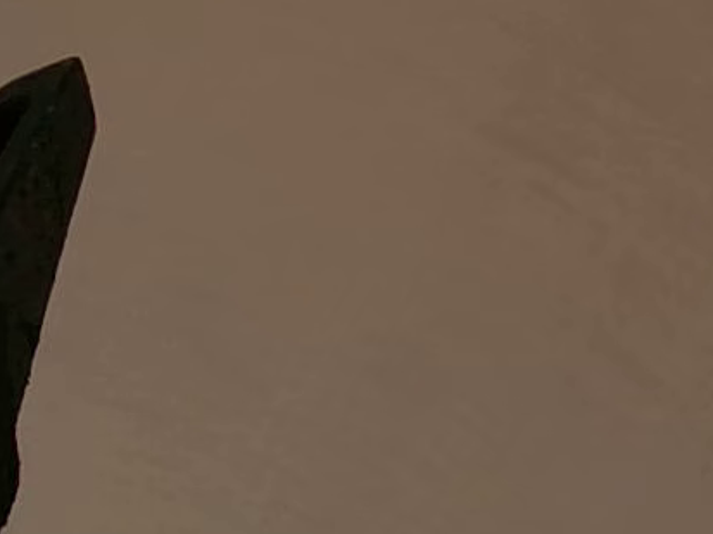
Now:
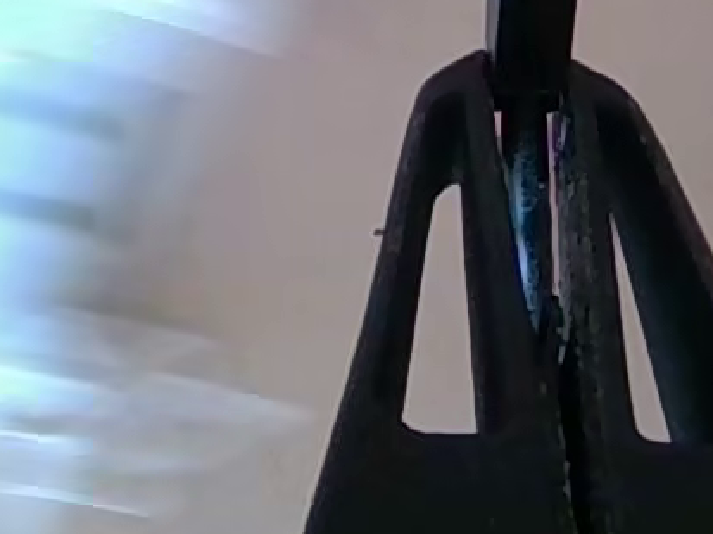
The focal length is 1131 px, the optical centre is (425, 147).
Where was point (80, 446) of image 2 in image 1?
out of view
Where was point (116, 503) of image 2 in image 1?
out of view
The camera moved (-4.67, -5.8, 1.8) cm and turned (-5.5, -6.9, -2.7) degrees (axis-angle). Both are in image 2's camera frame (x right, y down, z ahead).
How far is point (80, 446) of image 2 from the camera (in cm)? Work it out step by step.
In image 1: out of view, so can't triangulate
Estimated depth ≈ 37.0 cm
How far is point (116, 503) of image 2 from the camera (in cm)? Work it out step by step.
In image 1: out of view, so can't triangulate
Estimated depth ≈ 36.4 cm
